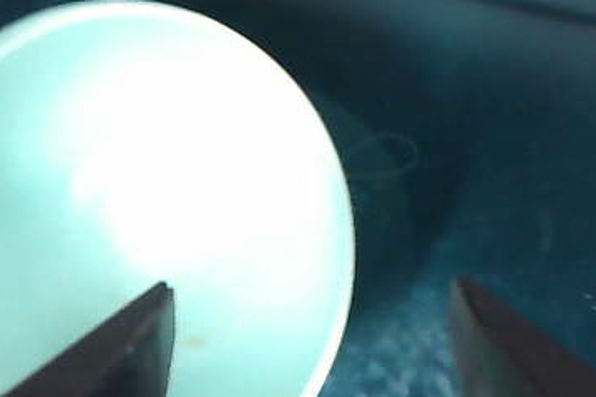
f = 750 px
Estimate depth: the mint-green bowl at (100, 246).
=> Roughly 23.0 cm.
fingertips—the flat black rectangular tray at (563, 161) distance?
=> Roughly 11.4 cm.
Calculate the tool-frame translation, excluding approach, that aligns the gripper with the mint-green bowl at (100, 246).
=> Left: 6.5 cm, down: 4.6 cm.
